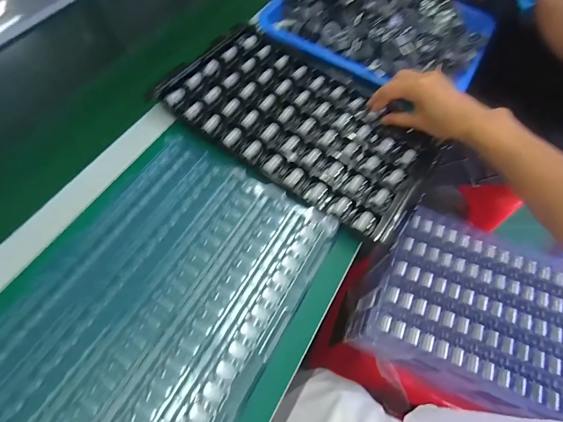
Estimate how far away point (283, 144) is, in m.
0.402
